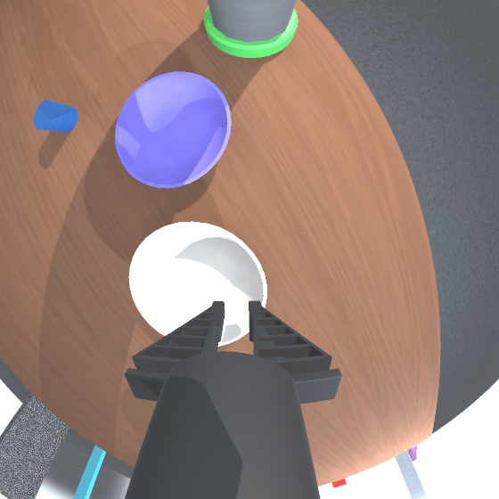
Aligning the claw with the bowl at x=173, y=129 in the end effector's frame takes 2 inches to the left and 6 inches up.
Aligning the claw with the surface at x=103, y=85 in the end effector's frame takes 6 inches to the left and 8 inches up.
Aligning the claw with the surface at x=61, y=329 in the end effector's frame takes 11 inches to the left and 4 inches down.
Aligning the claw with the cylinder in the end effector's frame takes 7 inches to the left and 7 inches up.
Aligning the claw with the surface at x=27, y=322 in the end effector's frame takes 16 inches to the left and 4 inches down.
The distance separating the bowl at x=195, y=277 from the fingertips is 3 inches.
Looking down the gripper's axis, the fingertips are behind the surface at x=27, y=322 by 3 inches.
